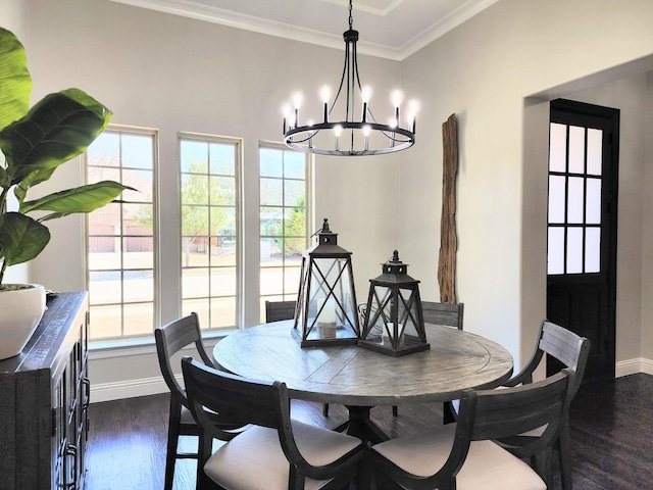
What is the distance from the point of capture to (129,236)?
3.54m

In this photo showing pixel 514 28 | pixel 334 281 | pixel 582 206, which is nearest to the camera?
pixel 334 281

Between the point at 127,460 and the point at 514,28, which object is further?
the point at 514,28

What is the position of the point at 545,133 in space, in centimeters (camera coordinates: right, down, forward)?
(159, -81, 320)

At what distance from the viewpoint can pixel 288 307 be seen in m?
2.88

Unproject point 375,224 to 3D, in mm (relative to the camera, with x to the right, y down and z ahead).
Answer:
(491, -208, 4371)

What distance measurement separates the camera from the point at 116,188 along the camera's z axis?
1233mm

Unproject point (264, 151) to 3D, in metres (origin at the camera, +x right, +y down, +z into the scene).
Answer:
(-0.56, -0.84, 3.97)

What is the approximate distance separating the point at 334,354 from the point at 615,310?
3243 mm

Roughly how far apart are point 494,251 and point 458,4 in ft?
6.51

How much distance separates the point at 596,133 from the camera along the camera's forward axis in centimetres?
378

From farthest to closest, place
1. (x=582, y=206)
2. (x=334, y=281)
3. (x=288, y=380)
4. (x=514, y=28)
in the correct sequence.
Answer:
(x=582, y=206), (x=514, y=28), (x=334, y=281), (x=288, y=380)

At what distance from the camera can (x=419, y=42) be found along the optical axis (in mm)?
4113

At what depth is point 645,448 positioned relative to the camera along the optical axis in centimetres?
265

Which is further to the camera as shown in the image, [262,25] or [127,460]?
[262,25]

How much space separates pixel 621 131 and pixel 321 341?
3520 millimetres

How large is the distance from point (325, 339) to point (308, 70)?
282 centimetres

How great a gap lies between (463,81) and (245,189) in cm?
204

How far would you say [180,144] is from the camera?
367 cm

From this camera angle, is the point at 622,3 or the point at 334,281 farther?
the point at 622,3

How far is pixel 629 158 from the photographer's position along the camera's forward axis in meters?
3.91

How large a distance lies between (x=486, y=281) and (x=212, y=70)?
2.80 m

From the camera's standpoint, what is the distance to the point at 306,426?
181cm
